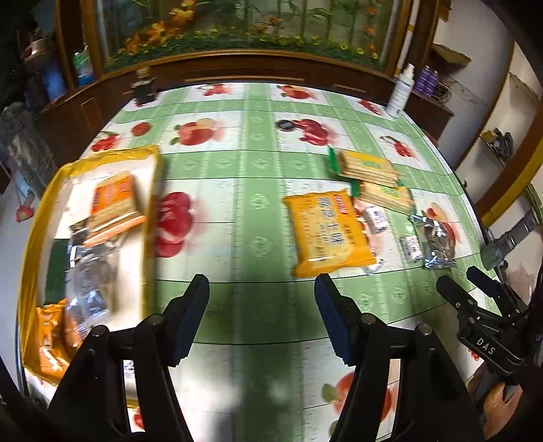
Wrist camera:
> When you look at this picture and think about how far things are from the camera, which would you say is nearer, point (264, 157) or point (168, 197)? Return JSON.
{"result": "point (168, 197)"}
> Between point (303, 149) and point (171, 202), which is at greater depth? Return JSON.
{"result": "point (303, 149)"}
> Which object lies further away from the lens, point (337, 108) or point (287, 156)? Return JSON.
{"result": "point (337, 108)"}
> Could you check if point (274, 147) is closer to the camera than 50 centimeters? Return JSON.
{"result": true}
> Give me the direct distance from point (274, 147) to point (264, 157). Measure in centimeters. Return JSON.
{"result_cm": 3.4}
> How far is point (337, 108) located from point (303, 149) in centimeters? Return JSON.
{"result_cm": 22.1}
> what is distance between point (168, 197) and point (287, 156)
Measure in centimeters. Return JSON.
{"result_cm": 17.6}
